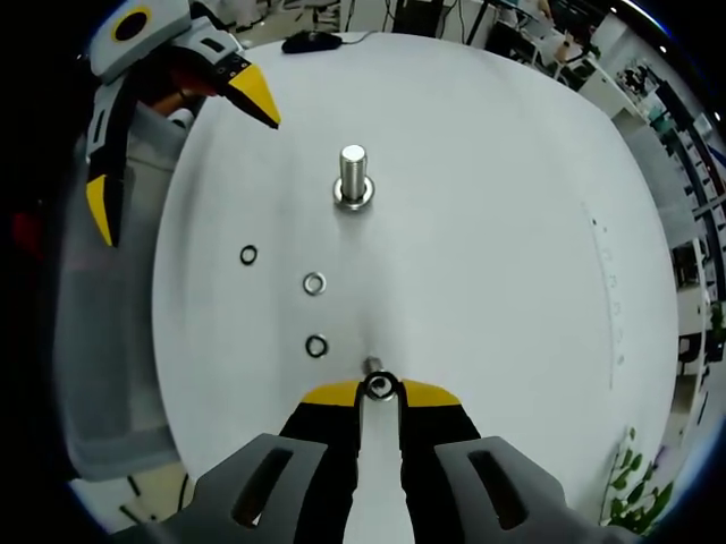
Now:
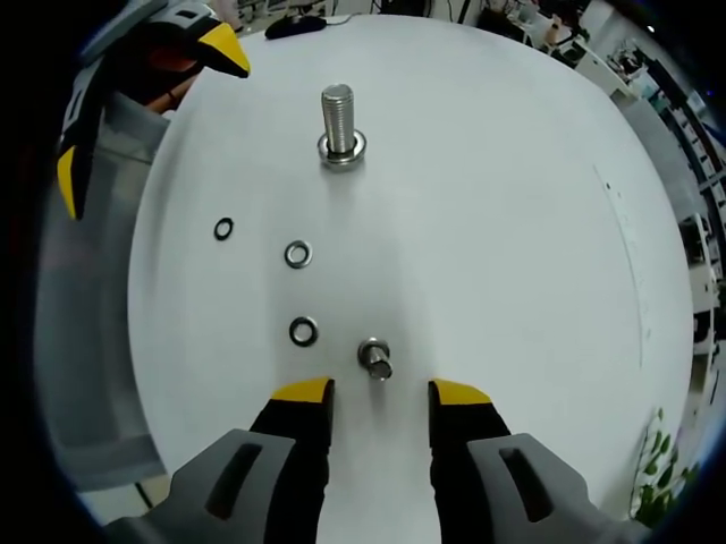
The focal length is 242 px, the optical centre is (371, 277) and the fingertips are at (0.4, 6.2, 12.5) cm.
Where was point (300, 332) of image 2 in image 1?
[314, 346]
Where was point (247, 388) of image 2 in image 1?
[267, 392]
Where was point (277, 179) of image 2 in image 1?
[296, 214]
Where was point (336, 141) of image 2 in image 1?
[349, 190]
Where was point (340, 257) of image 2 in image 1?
[350, 287]
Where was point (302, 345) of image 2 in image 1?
[315, 356]
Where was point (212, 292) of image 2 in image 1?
[238, 310]
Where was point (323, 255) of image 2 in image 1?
[335, 285]
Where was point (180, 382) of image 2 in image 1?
[205, 385]
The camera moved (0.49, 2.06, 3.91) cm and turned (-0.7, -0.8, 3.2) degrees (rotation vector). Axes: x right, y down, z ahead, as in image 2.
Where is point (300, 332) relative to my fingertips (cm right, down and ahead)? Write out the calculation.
In image 1: (314, 346)
Lens distortion: small
Without the rotation = (314, 346) rotated by (0.7, 0.8, -3.2) degrees = (322, 346)
Disparity in x = 322 - 300 = 22 px
Pixels from centre = 322 - 371 = -49 px
Depth = (focal length * move right - pixels from centre * move ahead) / disparity = (242 * 0.49 - (-49) * 3.91) / 22 = (118.58 - (-191.59)) / 22 = 310.17 / 22 = 14.1 cm
Right of the camera: about -4.4 cm
Down from the camera: about 3.4 cm
From the fingertips = (right, down, depth) - fingertips = (-4.4, 3.4, 14.1) - (0.4, 6.2, 12.5) = (-4.8, -2.8, 1.6) cm
Between the fingers? no
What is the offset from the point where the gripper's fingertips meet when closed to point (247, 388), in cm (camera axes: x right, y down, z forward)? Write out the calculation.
In image 1: (267, 392)
Lens distortion: too large to triangulate
Estimated depth: about 13.5 cm
Right of the camera: about -8.3 cm
Down from the camera: about 7.4 cm
From the fingertips = (right, down, depth) - fingertips = (-8.3, 7.4, 13.5) - (0.4, 6.2, 12.5) = (-8.7, 1.2, 1.0) cm
Between the fingers? no
